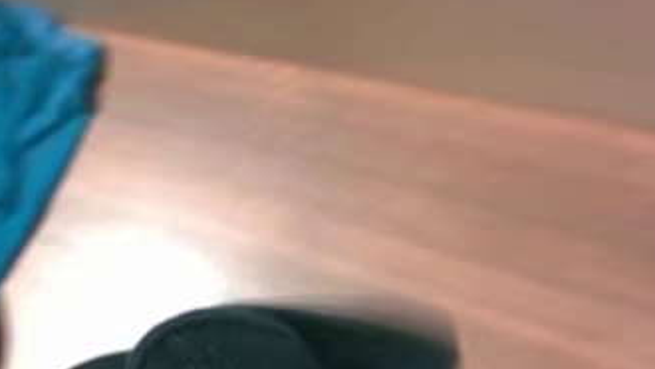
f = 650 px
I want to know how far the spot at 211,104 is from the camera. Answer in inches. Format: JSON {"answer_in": 23.3}
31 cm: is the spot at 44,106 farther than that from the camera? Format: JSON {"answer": true}
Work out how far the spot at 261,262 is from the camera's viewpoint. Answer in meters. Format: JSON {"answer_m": 0.490}
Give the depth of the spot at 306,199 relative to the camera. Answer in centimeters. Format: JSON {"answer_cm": 51.5}
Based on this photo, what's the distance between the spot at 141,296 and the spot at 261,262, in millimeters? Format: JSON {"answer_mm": 100}
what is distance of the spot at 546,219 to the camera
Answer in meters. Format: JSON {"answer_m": 0.468}
